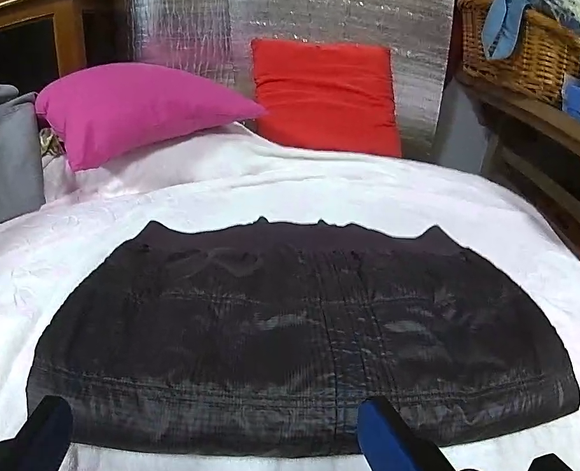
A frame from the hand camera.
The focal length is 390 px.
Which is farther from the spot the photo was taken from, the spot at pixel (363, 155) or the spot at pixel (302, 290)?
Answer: The spot at pixel (363, 155)
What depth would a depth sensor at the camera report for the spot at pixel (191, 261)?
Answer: 43.5 cm
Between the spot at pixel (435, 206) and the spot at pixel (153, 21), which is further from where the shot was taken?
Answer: The spot at pixel (153, 21)
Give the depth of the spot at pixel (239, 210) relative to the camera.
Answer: 65.1 cm
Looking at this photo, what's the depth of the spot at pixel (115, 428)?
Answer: 24.0 cm
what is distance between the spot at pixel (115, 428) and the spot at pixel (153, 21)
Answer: 108.4 cm
